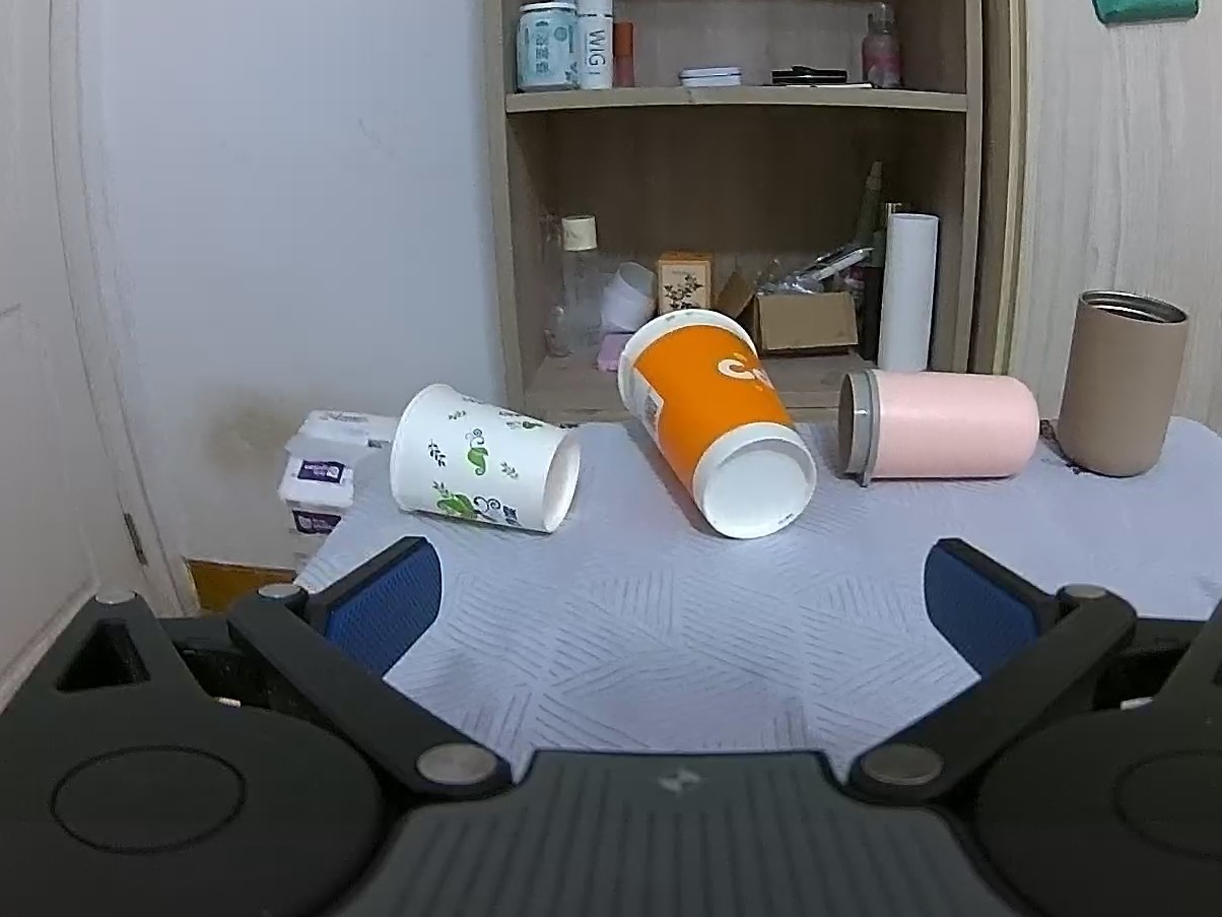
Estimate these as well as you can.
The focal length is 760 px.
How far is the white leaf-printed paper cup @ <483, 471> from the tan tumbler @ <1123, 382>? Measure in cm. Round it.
Approx. 37cm.

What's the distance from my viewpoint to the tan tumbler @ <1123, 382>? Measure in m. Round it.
Approx. 0.40m.

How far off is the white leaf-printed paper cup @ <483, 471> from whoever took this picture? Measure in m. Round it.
Approx. 0.36m.

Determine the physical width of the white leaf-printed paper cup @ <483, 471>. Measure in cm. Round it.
Approx. 6cm.

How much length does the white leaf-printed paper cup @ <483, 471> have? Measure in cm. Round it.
Approx. 10cm.

